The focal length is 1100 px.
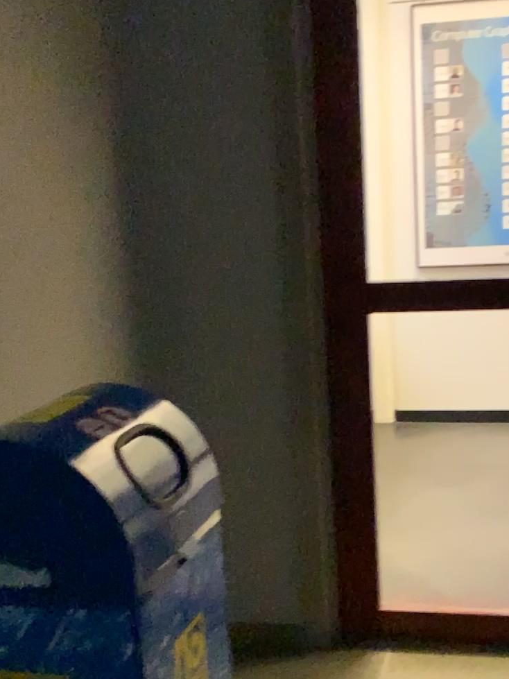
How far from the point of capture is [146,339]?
10.7ft

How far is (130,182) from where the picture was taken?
3158mm

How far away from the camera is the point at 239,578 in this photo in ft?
10.8

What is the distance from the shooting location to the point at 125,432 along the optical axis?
5.56ft

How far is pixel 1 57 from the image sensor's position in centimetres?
240

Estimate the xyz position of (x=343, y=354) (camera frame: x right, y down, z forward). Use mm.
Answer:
(254, 44, 3128)

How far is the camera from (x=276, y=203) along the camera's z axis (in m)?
3.07

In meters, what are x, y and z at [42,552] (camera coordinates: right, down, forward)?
(-0.30, 0.30, 1.54)

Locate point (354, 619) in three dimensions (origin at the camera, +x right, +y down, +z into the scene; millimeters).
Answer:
(301, 846, 3278)

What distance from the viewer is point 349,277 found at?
3.12m

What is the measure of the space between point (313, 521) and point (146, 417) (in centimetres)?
154

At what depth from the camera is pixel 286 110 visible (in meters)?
3.02

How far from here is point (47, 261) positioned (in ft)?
8.63
